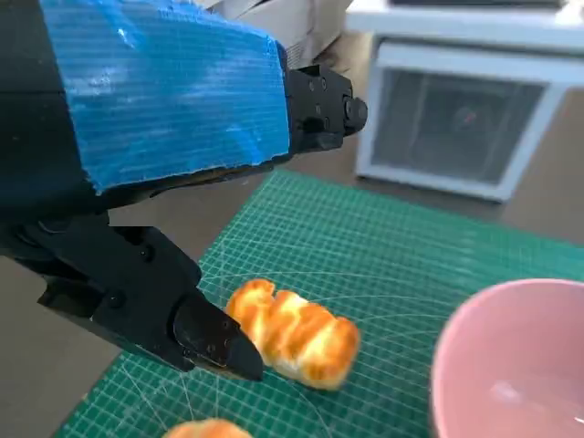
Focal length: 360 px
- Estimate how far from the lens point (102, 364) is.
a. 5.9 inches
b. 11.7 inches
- b.
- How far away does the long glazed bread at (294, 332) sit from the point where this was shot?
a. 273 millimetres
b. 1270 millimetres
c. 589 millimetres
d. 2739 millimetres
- a.
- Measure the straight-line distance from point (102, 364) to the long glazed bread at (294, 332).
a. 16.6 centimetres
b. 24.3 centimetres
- a.
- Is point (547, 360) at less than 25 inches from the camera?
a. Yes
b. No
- a.
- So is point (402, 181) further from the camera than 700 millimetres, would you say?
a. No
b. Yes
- a.
